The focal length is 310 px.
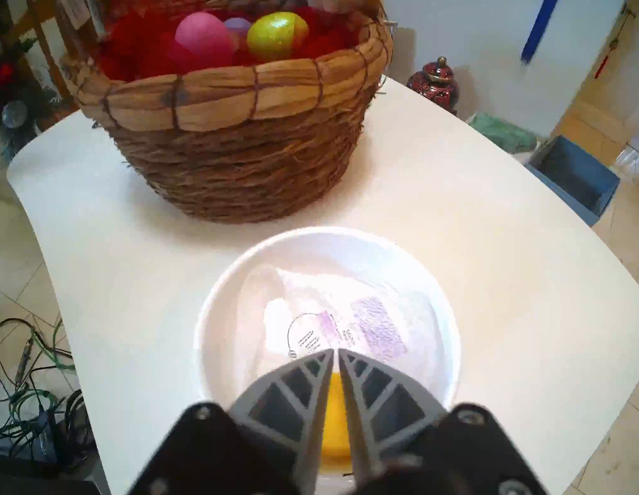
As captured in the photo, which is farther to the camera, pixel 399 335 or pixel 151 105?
pixel 399 335

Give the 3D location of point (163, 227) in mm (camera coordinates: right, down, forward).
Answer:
(-134, -18, 261)

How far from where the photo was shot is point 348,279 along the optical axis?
209 mm

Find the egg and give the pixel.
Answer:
(336,419)

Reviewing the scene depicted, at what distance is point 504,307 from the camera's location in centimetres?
22.1

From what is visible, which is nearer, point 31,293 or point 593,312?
point 593,312

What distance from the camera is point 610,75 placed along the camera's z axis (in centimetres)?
156.0

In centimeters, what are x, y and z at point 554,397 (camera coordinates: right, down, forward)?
(16.3, 10.4, 18.0)

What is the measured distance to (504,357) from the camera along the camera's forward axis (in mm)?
199

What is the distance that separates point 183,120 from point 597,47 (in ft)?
4.565

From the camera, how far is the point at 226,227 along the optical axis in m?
0.262

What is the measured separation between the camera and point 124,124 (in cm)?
17.0

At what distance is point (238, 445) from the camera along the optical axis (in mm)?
64

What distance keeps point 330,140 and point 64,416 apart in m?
1.089

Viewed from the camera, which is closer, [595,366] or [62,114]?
[595,366]

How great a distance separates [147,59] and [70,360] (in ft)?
3.536

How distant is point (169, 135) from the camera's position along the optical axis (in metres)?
0.174

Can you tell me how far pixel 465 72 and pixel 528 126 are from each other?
1.149 feet
